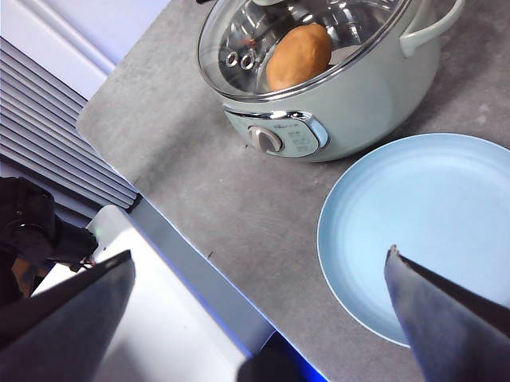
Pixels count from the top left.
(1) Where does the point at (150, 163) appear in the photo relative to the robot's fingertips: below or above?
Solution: above
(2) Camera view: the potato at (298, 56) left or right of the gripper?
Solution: right
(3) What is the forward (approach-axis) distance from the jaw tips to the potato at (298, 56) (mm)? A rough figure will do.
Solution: 294
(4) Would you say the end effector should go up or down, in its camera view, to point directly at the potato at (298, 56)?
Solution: up
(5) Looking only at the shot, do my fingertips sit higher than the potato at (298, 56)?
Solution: no
